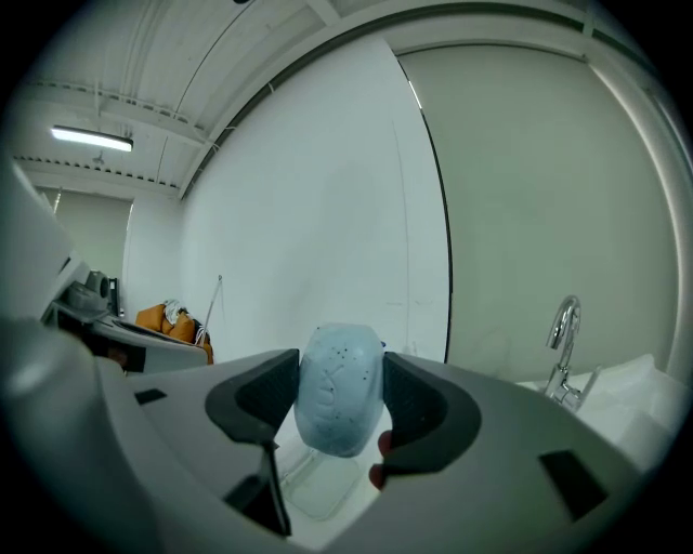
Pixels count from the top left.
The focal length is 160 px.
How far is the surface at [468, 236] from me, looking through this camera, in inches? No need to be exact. Around 18 inches.
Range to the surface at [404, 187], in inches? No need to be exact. Around 15 inches.
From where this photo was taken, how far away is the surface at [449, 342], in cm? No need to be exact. Around 48 centimetres.
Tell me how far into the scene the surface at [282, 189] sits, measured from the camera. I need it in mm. Around 632 millimetres.
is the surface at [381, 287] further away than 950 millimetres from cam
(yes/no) No.
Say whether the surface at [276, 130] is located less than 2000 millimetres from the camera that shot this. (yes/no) Yes.
